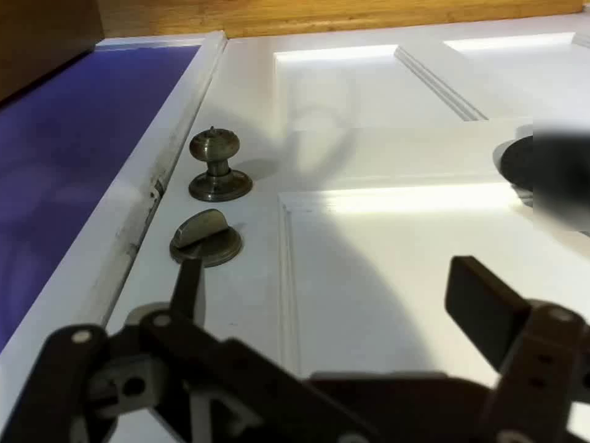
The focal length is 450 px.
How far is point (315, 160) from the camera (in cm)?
54.3
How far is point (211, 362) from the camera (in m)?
0.091
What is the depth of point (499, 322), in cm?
12.9
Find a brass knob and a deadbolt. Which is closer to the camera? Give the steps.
Brass knob: pixel (222, 183), depth ≈ 48.6 cm
Deadbolt: pixel (206, 240), depth ≈ 39.2 cm
Compare the depths: 39.2 < 48.6
Answer: deadbolt
